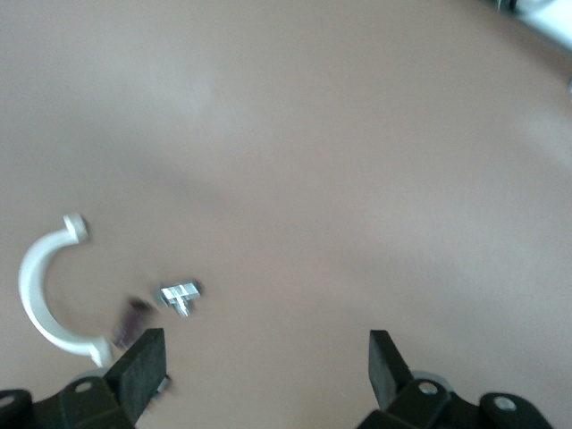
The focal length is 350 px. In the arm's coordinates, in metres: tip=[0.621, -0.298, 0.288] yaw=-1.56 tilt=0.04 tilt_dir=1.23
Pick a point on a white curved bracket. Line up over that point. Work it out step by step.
White curved bracket: pixel (38, 256)
Spot straight below the gripper: (289, 248)
Error right in the picture ~ -0.334 m
Error up in the picture ~ -0.005 m
Picture right, in the arm's axes = (cos(yaw), sin(yaw)) = (cos(-1.56), sin(-1.56)) = (0.011, -1.000)
Picture up, in the arm's axes = (-sin(yaw), cos(yaw)) = (1.000, 0.011)
Move = error right * picture right + error up * picture up = -0.334 * (0.011, -1.000) + (-0.005) * (1.000, 0.011) = (-0.009, 0.334) m
Goal = tip + move = (0.621, -0.298) + (-0.009, 0.334) = (0.612, 0.036) m
Length of the move = sqrt((-0.009)**2 + 0.334**2) = 0.334 m
Already lined up (within 0.02 m)? 0.334 >= 0.02, so no
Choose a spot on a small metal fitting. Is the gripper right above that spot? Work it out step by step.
Small metal fitting: pixel (175, 295)
Spot straight below the gripper: (289, 248)
Error right in the picture ~ -0.150 m
Error up in the picture ~ -0.058 m
Picture right, in the arm's axes = (cos(yaw), sin(yaw)) = (cos(-1.56), sin(-1.56)) = (0.011, -1.000)
Picture up, in the arm's axes = (-sin(yaw), cos(yaw)) = (1.000, 0.011)
Move = error right * picture right + error up * picture up = -0.150 * (0.011, -1.000) + (-0.058) * (1.000, 0.011) = (-0.060, 0.149) m
Goal = tip + move = (0.621, -0.298) + (-0.060, 0.149) = (0.561, -0.149) m
Length of the move = sqrt((-0.060)**2 + 0.149**2) = 0.161 m
Lined up (within 0.02 m)? 0.161 >= 0.02, so no
